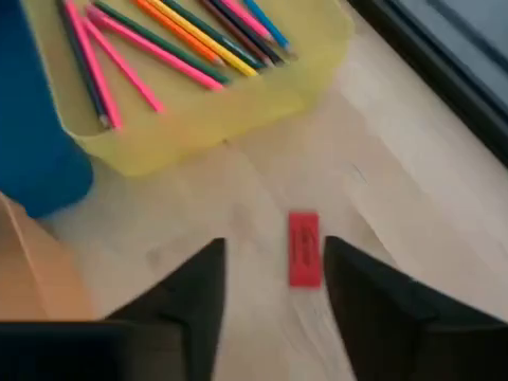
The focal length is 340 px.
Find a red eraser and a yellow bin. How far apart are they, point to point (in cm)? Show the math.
Red eraser: at (303, 249), depth ≈ 22.5 cm
Yellow bin: at (250, 106), depth ≈ 23.9 cm
Difference in the image plane ≈ 10.3 cm
Depth difference = 23.9 - 22.5 = 1.4 cm
Distance = √(difference in the image plane² + depth difference²) = √(10.3² + 1.4²) = 10.4 cm
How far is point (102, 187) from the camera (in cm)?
24.7
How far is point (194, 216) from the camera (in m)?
0.24
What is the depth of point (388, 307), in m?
0.07
